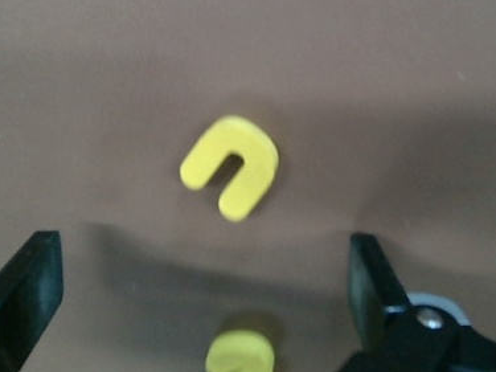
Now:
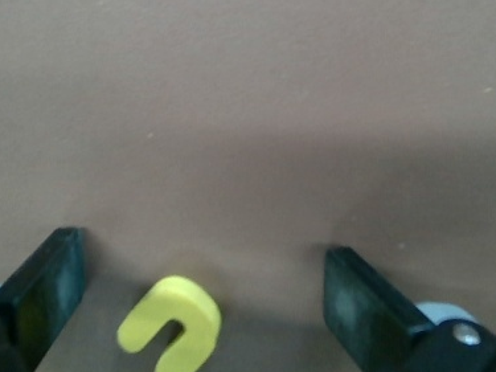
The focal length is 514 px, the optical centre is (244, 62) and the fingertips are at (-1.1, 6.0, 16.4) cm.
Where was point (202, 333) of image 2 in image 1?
[260, 165]
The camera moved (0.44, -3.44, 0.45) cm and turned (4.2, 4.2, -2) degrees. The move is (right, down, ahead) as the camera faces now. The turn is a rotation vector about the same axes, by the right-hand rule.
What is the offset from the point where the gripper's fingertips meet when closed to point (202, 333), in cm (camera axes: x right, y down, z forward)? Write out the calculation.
Same point in image 1: (260, 165)
Lens distortion: small
With the camera's turn undone = (260, 165) rotated by (-4.2, -4.2, 2) degrees = (218, 205)
Shift in y = 205 - 333 = -128 px
Pixels from centre = 205 - 62 = 143 px
Depth = (focal length * move down - pixels from centre * move ahead) / shift = (514 * (-3.44) - 143 * 0.45) / (-128) = (-1768.16 - 64.35) / (-128) = -1832.51 / (-128) = 14.3 cm
Right of the camera = (x - centre x) * depth / focal length = (202 - 244) * 14.3 / 514 = -1.2 cm
Down from the camera = (y - centre y) * depth / focal length = (333 - 62) * 14.3 / 514 = 7.5 cm
Offset = (right, down, depth) - fingertips = (-1.2, 7.5, 14.3) - (-1.1, 6.0, 16.4) = (-0.1, 1.5, -2.1) cm
Between the fingers? maybe
